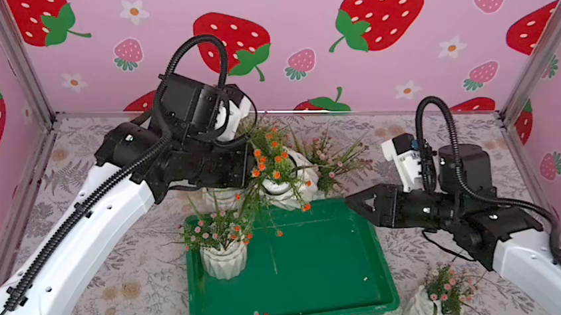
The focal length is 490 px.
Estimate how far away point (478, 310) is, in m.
0.916
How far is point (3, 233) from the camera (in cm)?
107.3
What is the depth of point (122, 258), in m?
0.985
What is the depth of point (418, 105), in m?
0.696
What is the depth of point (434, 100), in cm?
66.1
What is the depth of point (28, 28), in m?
1.074
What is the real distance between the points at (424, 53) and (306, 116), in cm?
31.9
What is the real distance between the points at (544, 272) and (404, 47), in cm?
70.3
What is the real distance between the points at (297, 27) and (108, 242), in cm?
74.6
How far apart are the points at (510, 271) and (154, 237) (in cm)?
67.8
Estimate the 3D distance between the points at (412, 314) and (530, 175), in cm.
56.1
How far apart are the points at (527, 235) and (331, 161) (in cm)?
42.2
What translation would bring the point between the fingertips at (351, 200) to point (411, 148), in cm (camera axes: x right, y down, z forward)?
8.1, -8.6, -6.5
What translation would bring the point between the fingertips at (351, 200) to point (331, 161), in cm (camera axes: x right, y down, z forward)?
-1.1, -6.5, 14.1
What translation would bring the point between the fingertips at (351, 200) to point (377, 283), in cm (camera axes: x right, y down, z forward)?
7.4, 16.8, 11.3
